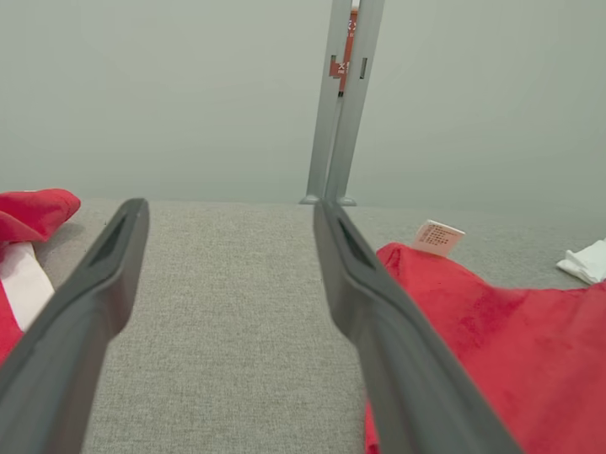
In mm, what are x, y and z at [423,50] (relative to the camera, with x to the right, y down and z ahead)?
(196, -293, 709)

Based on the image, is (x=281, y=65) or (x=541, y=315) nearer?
(x=541, y=315)

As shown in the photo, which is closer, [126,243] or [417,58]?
[126,243]

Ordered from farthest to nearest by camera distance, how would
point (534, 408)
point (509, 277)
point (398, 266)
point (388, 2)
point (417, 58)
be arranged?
point (417, 58) → point (388, 2) → point (509, 277) → point (398, 266) → point (534, 408)

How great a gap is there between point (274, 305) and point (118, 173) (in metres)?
0.529

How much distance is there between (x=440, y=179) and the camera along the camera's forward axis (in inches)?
33.16

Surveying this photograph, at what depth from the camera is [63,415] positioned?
58mm

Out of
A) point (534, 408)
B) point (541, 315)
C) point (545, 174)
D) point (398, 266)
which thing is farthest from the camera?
point (545, 174)

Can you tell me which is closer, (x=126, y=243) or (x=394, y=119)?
(x=126, y=243)

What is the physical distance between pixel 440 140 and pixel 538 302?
1.628 feet

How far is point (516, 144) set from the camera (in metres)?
0.832

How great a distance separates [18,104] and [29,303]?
0.531 m

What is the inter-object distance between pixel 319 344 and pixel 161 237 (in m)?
0.182

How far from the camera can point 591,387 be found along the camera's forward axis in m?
0.297

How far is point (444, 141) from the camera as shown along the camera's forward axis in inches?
31.56

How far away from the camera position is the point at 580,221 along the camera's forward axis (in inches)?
21.83

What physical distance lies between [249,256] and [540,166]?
27.90 inches

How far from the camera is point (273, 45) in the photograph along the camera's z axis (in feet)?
2.152

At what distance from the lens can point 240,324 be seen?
0.297 meters

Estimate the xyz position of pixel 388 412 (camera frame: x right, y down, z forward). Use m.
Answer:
(0.013, 0.029, 0.072)

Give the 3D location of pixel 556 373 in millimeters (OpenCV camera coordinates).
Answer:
(153, 89, 295)

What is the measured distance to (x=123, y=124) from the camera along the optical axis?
0.669 meters

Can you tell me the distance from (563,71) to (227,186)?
61.0 centimetres
